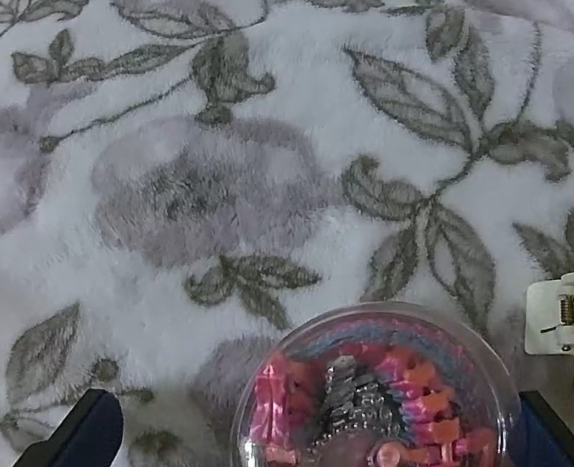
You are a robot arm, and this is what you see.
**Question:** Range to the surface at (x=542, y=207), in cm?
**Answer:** 13.8cm.

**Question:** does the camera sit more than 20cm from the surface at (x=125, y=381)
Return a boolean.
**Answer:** False

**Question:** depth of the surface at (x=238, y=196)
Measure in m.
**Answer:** 0.139m.

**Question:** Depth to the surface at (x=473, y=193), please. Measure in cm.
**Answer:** 13.9cm.

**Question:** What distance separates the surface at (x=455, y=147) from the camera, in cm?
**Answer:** 14.5cm.

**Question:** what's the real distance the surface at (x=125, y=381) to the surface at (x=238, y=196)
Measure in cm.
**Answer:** 6.5cm.

